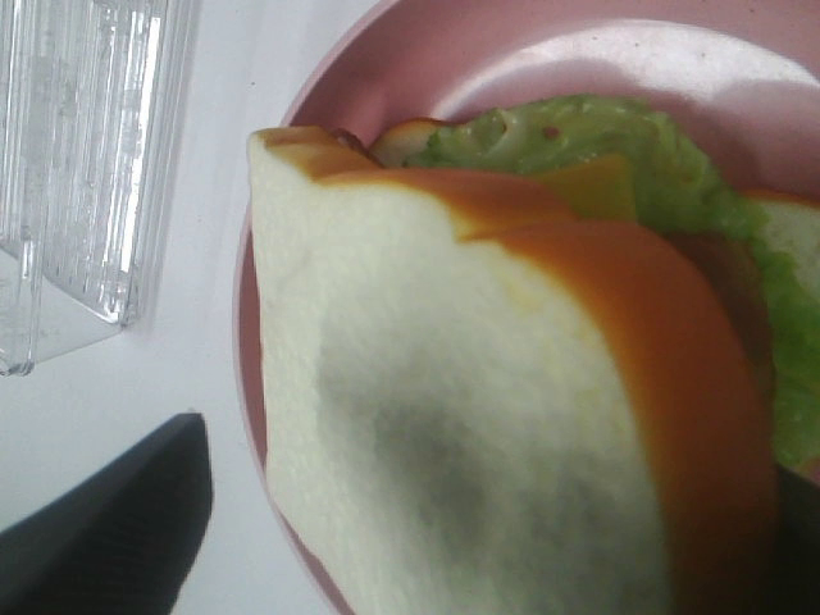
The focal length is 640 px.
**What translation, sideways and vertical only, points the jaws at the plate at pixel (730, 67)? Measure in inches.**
right by 2.8 / up by 2.6

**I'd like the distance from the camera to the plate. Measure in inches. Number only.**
5.6

